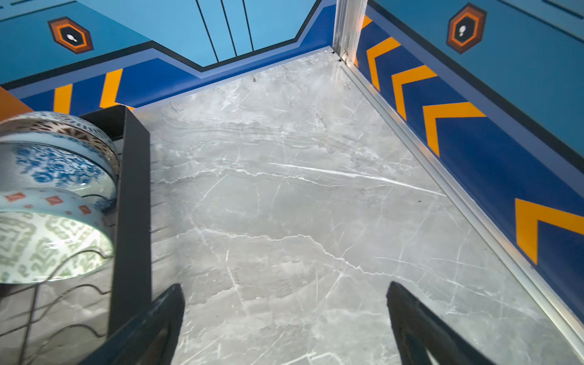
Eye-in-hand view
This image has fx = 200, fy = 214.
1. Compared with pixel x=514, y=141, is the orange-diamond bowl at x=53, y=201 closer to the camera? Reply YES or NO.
YES
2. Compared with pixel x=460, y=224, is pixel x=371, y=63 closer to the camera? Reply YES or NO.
NO
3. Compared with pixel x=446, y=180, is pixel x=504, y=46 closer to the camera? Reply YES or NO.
YES
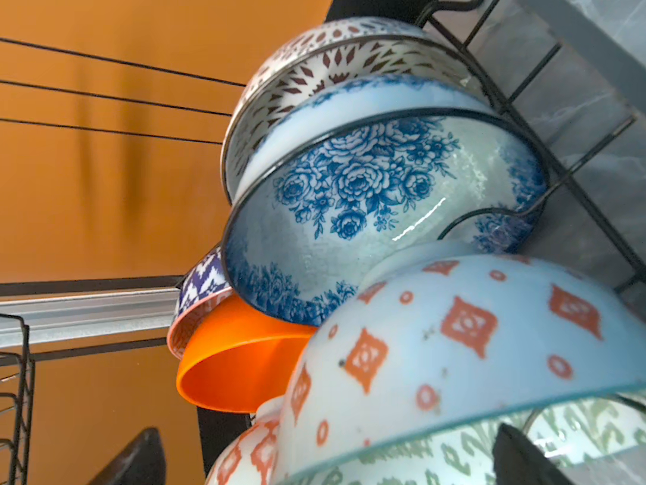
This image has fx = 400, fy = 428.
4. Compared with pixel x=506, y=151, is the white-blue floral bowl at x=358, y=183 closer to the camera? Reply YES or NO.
NO
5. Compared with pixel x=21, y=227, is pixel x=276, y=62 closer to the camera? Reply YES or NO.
YES
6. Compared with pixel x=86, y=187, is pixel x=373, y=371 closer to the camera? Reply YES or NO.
YES
